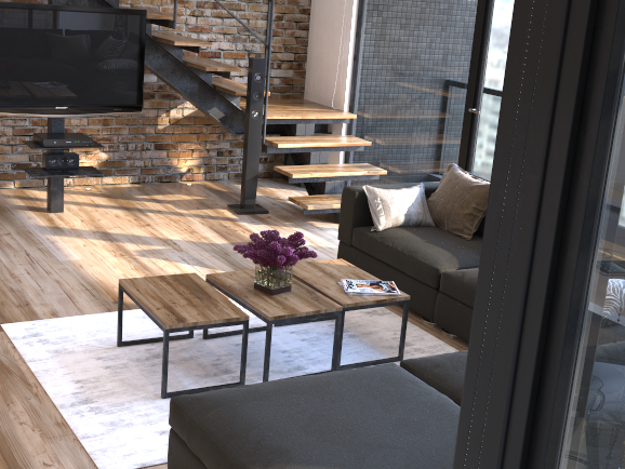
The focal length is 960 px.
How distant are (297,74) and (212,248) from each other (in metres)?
2.75

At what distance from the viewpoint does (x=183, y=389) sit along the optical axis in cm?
433

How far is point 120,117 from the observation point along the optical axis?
316 inches

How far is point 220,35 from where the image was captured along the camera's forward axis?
828 cm

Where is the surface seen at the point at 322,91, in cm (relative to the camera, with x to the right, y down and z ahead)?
(9, -128, 857)

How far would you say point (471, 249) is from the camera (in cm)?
567

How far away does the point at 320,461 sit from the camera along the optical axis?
3027mm

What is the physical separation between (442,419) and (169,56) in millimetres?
4943

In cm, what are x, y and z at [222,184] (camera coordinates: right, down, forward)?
(-80, -45, 851)

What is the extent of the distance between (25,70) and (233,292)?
2.91 metres

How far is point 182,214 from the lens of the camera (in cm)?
738

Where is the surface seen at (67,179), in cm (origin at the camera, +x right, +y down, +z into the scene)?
(-203, -45, 794)

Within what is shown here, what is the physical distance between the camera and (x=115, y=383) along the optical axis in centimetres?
434

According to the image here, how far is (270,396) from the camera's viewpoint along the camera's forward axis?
3471mm

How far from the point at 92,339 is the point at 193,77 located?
3.45 m

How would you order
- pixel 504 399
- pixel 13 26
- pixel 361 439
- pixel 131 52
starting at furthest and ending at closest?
pixel 131 52, pixel 13 26, pixel 361 439, pixel 504 399

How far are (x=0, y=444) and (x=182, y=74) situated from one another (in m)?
4.39

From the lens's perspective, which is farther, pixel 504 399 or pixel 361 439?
pixel 361 439

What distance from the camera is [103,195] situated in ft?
25.5

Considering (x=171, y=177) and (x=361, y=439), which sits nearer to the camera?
(x=361, y=439)

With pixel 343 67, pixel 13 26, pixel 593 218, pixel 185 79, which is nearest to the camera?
pixel 593 218

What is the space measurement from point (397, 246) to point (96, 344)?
6.14ft

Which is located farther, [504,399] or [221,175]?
[221,175]
